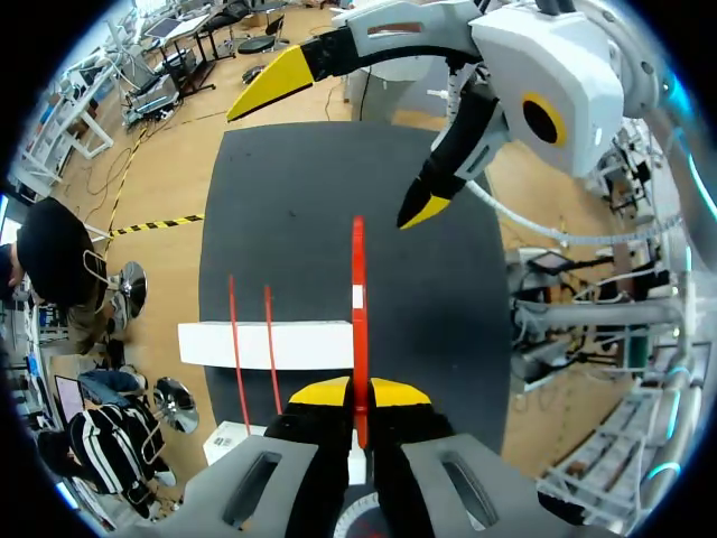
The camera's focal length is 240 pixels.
I'm trying to tell which is farther from the camera, the spot at pixel 502,373 or the spot at pixel 418,94.
A: the spot at pixel 502,373
B: the spot at pixel 418,94
B
How far back from the lens is the spot at pixel 547,216?
A: 49 centimeters
B: 286 centimeters
C: 88 centimeters
D: 159 centimeters
D
Is it the case that the spot at pixel 207,447 is closer to the camera than the spot at pixel 434,117?
A: Yes
B: No
A
Please report the distance between the lens and the spot at pixel 512,446.
A: 264 centimeters
B: 1142 centimeters
C: 127 centimeters
D: 549 centimeters
C
